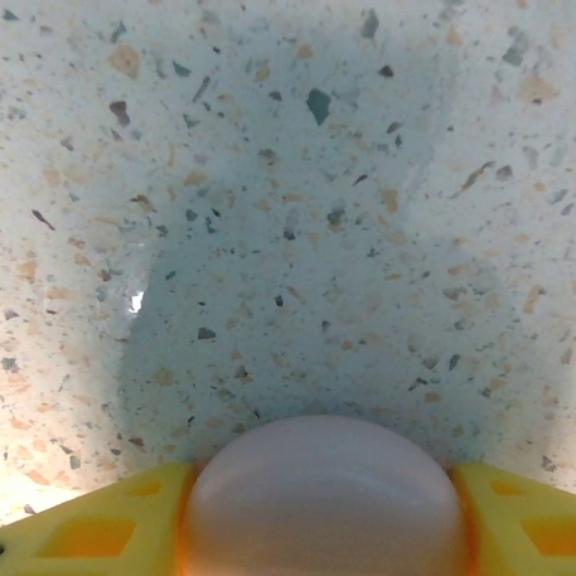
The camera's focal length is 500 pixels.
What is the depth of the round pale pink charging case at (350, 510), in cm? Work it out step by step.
Physical size ≈ 4.3 cm
Edges: (188, 510), (460, 510)
Apparent size = 460 − 188 = 272 px
Distance from the camera = focal length × physical size / apparent size = 500 × 4.3 / 272 = 7.9 cm
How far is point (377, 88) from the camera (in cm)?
6.7
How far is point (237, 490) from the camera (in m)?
0.075
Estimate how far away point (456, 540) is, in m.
0.077
